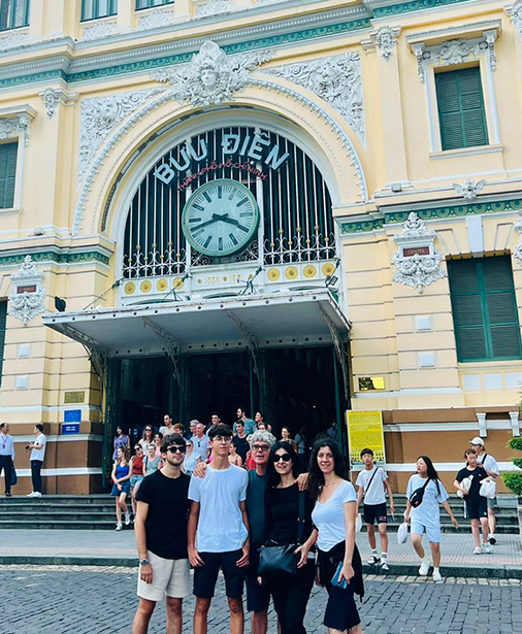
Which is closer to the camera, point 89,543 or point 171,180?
point 89,543

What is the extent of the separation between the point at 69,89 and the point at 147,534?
19.9m

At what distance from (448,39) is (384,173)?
4021mm

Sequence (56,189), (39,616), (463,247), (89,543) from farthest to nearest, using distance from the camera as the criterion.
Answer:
(56,189) > (463,247) > (89,543) > (39,616)

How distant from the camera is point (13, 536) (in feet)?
52.2

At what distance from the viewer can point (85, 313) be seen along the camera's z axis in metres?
18.4

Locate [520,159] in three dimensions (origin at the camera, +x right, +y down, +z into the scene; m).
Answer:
(6.53, -3.99, 18.59)

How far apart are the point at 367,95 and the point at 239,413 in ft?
32.1

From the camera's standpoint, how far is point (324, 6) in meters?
20.9

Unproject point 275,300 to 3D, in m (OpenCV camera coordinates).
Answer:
(0.35, -0.39, 17.20)

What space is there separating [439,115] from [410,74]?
56.2 inches

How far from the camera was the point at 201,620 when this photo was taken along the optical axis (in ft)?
20.4

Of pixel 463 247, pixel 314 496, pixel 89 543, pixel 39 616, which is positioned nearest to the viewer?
pixel 314 496

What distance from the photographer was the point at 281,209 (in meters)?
20.9

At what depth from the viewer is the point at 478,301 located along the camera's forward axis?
724 inches

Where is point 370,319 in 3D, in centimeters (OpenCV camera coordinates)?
(284, 4, 1918)

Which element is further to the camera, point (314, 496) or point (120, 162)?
point (120, 162)

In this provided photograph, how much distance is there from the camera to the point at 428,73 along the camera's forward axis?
779 inches

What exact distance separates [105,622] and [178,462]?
119 inches

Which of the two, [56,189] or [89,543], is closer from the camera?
[89,543]

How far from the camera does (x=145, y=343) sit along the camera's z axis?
67.6 feet

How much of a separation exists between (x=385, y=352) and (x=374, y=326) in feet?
2.42

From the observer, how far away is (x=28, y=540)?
49.3 feet
